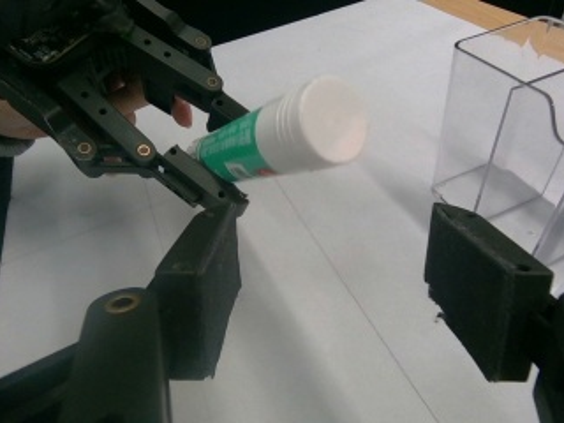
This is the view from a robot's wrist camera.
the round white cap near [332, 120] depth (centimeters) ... 11.7
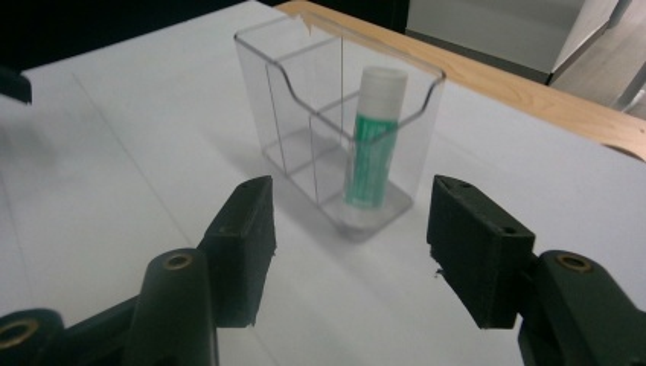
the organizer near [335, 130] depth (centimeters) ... 16.7
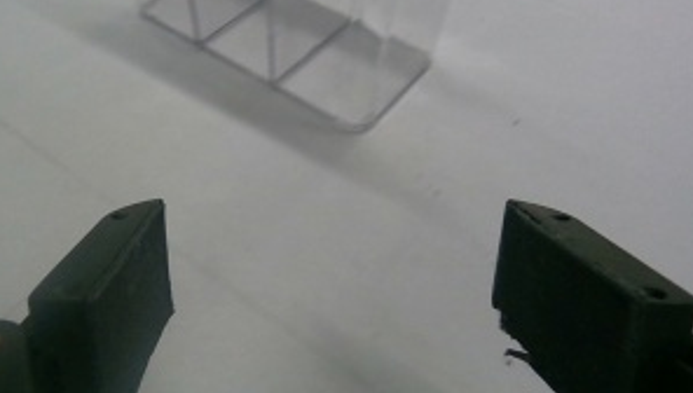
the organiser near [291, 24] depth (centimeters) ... 18.9
